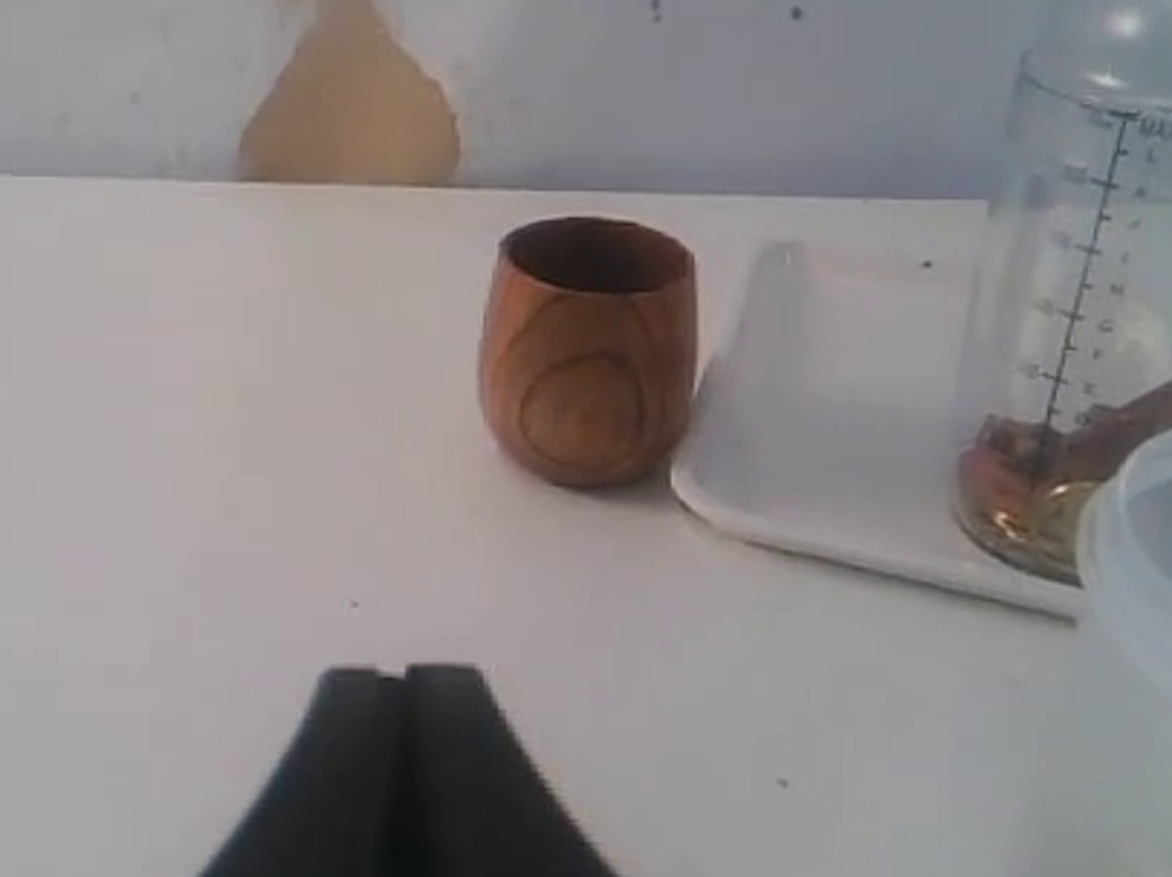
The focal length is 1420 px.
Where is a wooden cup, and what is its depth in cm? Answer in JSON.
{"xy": [586, 345], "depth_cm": 39.4}
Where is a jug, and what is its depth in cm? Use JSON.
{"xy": [1164, 811], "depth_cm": 20.8}
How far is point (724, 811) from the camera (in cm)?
30.6
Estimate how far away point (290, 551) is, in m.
0.387
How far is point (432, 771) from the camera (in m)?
0.096
